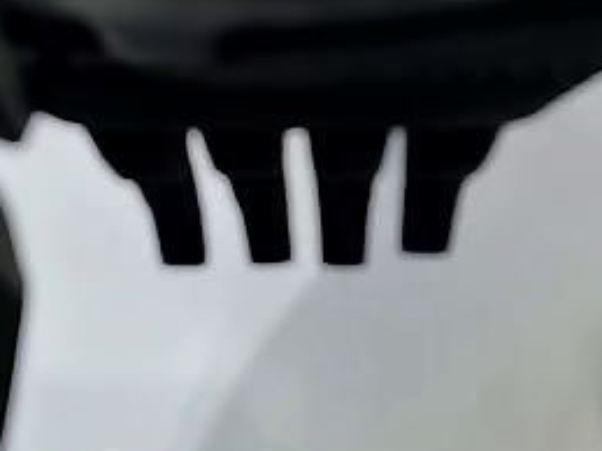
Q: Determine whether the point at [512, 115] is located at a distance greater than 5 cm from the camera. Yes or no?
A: yes
